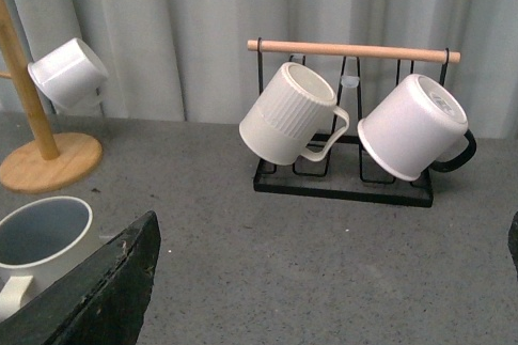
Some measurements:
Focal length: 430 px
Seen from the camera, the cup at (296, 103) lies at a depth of 459 mm.
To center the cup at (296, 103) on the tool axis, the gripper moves 4 mm left and 138 mm down.
